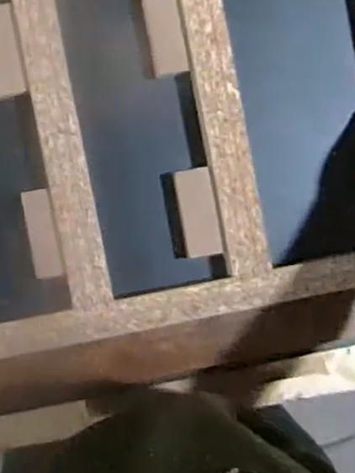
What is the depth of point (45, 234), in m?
0.554
